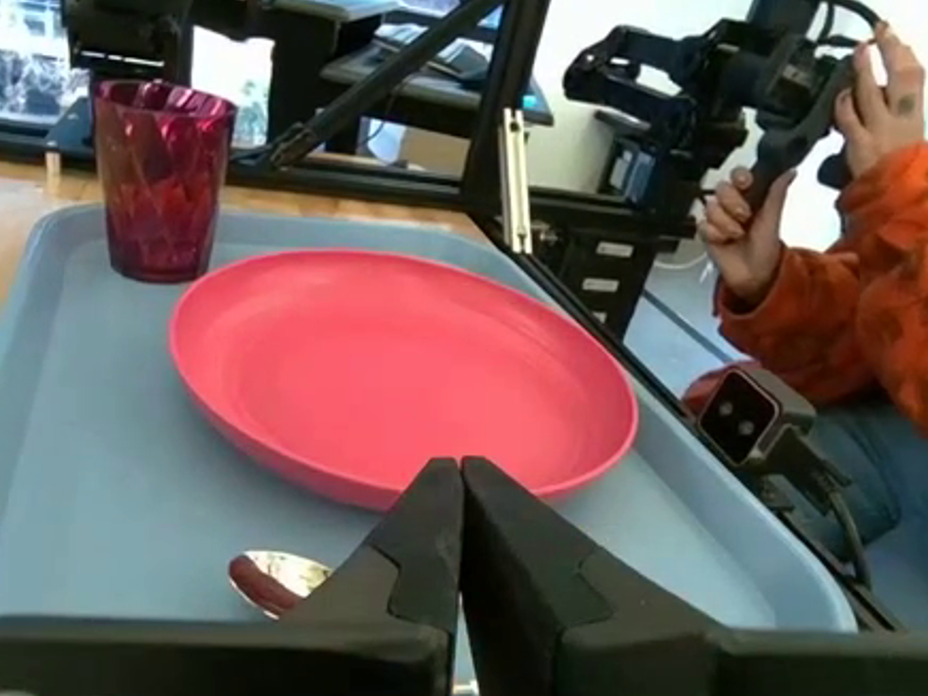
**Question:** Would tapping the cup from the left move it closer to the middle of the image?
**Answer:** yes

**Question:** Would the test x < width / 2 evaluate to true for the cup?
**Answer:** yes

